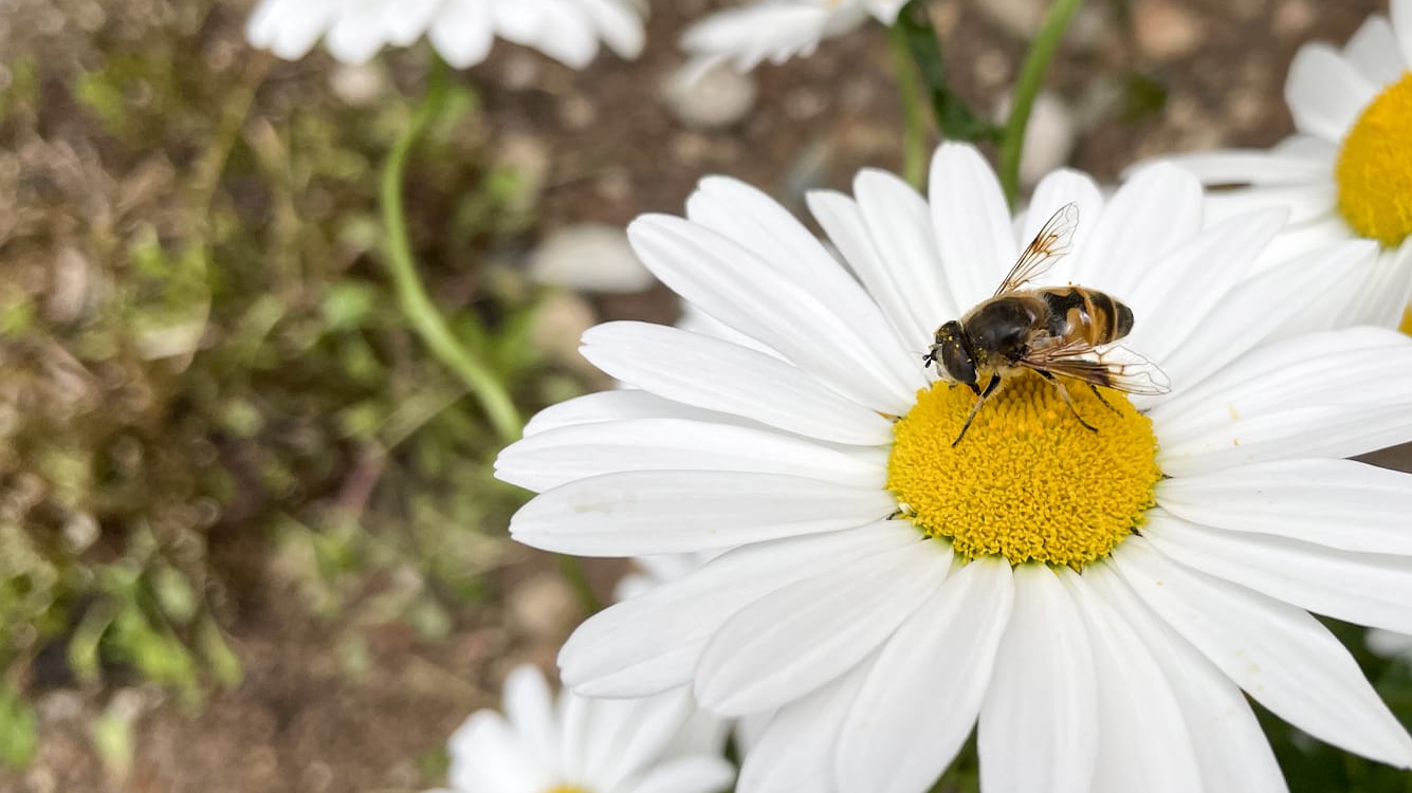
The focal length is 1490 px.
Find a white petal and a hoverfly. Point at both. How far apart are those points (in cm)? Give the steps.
White petal: pixel (1354, 511), depth ≈ 9.2 cm
Hoverfly: pixel (1043, 333), depth ≈ 10.2 cm
Gap in the image plane ≈ 2.1 cm
Depth gap = 10.2 − 9.2 = 1.0 cm
Total distance = √(gap in the image plane² + depth gap²) = √(2.1² + 1.0²) = 2.3 cm
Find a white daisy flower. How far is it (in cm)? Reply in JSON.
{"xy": [1015, 526], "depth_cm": 9.7}
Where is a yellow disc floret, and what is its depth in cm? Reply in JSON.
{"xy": [1026, 472], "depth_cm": 9.8}
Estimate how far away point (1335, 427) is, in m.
0.094
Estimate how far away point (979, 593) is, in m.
0.095
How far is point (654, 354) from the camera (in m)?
0.097
